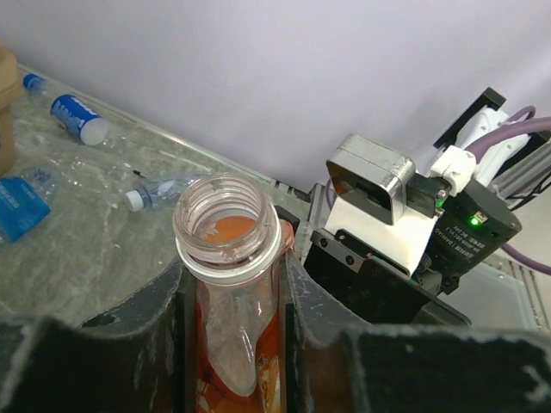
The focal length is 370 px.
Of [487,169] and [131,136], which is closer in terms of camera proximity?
[487,169]

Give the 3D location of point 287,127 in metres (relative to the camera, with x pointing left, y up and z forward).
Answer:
(-0.023, 0.151, 0.714)

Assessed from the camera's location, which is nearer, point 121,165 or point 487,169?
point 487,169

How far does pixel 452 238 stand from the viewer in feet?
0.83

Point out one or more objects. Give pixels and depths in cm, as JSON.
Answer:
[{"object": "capless orange-labelled bottle", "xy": [227, 228], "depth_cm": 11.4}]

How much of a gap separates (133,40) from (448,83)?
0.54m

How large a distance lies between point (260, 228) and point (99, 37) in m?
0.71

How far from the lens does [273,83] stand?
0.66 m

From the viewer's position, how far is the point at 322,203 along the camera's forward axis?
30.42 inches

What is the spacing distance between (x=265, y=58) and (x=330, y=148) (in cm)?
21.1

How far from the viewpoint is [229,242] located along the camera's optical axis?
10.4 centimetres

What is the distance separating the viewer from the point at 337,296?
0.24 meters

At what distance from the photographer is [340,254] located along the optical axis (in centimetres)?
22.9

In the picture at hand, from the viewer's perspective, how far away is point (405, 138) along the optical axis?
684mm

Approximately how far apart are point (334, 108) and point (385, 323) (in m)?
0.52

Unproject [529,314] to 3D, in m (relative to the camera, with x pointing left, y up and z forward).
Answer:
(-0.547, -0.233, 0.813)

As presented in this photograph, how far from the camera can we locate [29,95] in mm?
646

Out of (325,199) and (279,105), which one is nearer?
(279,105)
